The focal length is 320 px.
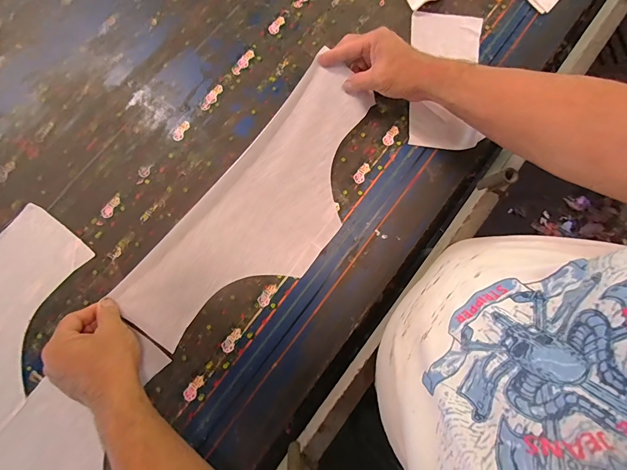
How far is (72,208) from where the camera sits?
18.20 inches

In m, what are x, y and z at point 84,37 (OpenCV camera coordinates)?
(-0.358, -0.309, 0.506)

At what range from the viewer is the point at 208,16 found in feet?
1.69

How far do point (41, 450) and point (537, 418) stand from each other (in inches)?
21.98

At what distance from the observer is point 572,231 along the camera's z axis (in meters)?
1.48

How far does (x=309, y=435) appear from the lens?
1.361ft

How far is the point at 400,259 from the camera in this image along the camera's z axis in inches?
18.80

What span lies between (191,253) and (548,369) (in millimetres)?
410

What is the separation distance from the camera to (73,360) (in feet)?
1.13

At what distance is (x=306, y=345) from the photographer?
0.45 metres

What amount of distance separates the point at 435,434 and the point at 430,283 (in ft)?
0.53

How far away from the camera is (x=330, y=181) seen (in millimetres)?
479

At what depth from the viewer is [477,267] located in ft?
1.10

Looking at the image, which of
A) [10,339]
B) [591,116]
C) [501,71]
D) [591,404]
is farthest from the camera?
[10,339]

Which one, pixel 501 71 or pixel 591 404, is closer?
pixel 591 404

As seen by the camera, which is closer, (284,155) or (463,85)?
(463,85)

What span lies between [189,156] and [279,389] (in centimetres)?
35.7

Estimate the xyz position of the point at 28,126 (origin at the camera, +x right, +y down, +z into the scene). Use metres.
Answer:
(-0.426, -0.161, 0.482)

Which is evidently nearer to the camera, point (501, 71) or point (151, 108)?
point (501, 71)

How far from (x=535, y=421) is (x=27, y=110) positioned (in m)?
0.71

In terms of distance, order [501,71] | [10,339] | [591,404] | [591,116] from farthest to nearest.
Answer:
[10,339] → [501,71] → [591,116] → [591,404]

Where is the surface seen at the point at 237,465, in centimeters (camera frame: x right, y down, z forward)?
(-10.0, 30.4, 42.6)

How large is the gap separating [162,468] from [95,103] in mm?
492
